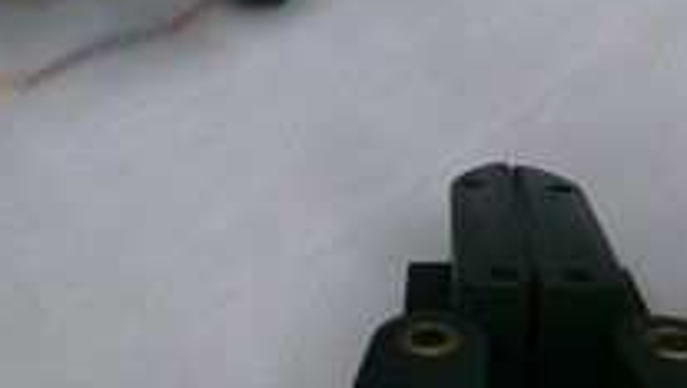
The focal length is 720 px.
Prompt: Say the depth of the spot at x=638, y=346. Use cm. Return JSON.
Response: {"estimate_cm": 6.6}

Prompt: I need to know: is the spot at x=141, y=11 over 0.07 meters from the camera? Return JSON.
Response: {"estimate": true}

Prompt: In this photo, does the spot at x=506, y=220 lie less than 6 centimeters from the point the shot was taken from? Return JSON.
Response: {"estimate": false}

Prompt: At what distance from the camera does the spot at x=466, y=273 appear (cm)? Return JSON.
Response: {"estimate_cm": 7.6}

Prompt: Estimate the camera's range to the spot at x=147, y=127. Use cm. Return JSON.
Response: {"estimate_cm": 15.5}

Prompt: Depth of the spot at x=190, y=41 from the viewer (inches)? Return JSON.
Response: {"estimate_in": 6.5}

